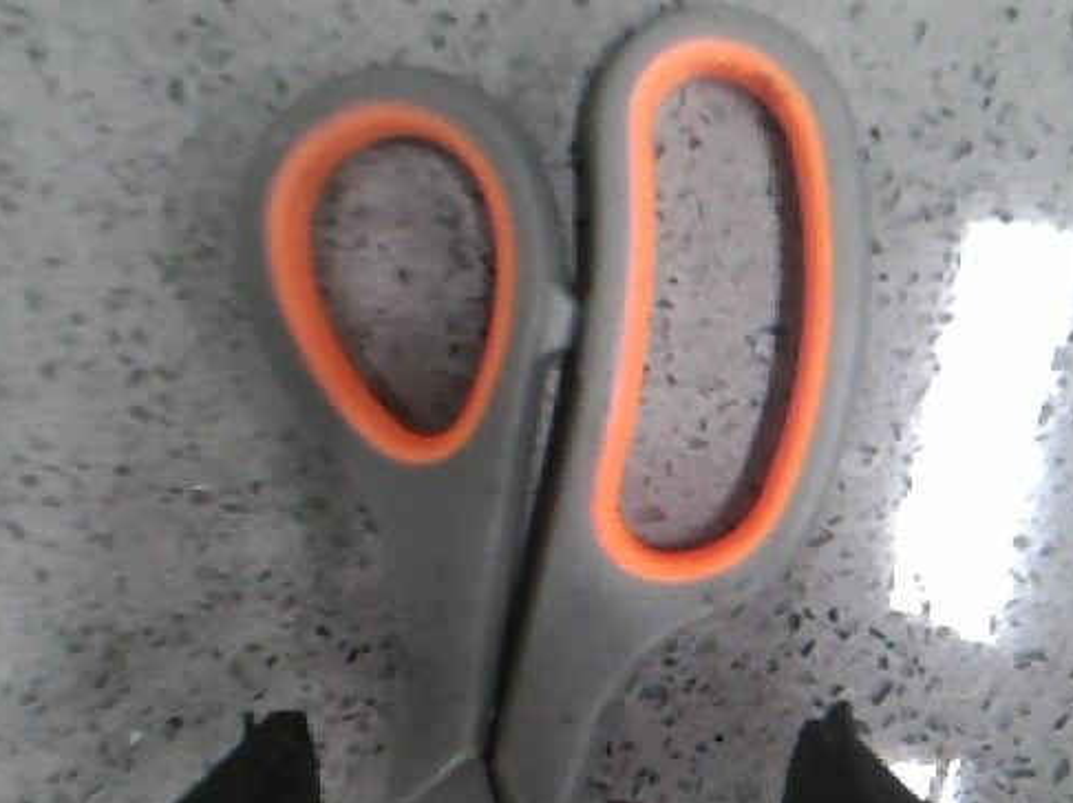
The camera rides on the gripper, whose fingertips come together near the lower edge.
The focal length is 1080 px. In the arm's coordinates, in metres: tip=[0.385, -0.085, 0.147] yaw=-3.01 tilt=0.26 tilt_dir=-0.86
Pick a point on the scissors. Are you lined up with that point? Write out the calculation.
Scissors: at (533, 605)
Where the gripper would land: (572, 725)
Offset right in the image ≈ -0.005 m
Offset up in the image ≈ 0.015 m
Image right, in the arm's axes = (cos(yaw), sin(yaw)) = (cos(-3.01), sin(-3.01)) = (-0.991, -0.131)
Image up, in the arm's axes = (-sin(yaw), cos(yaw)) = (0.131, -0.991)
Move = offset right · image right + offset up · image up = -0.005 · (-0.991, -0.131) + 0.015 · (0.131, -0.991) = (0.007, -0.014) m
New position = tip + move = (0.385, -0.085) + (0.007, -0.014) = (0.392, -0.099) m
Length of the move = √(0.007² + (-0.014)²) = 0.016 m
Lined up (within 0.02 m)? 0.016 < 0.02, so yes
